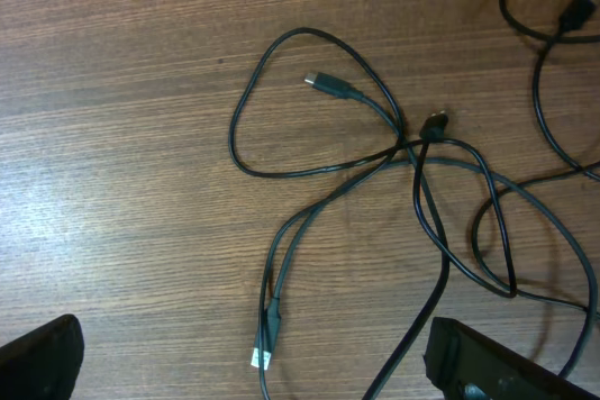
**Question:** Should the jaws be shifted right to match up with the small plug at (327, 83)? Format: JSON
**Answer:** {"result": true}

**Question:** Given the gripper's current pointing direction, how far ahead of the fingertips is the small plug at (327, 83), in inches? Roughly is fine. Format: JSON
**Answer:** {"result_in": 8}

